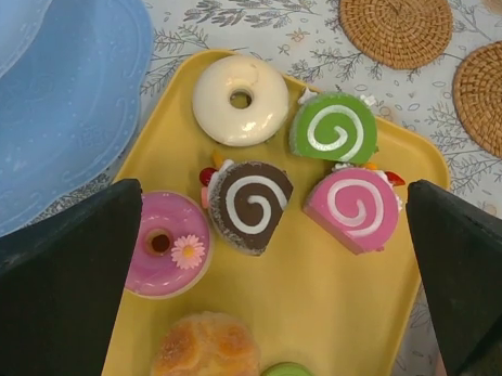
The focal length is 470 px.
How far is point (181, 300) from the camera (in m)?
0.312
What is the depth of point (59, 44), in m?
0.358
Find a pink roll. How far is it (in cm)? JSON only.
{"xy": [354, 207], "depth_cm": 31.0}
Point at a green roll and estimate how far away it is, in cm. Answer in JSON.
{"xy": [334, 129], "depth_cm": 32.1}
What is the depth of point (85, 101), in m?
0.346
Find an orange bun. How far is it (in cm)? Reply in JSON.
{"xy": [207, 354], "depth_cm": 27.1}
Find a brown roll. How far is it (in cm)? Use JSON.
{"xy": [249, 205], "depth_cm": 30.3}
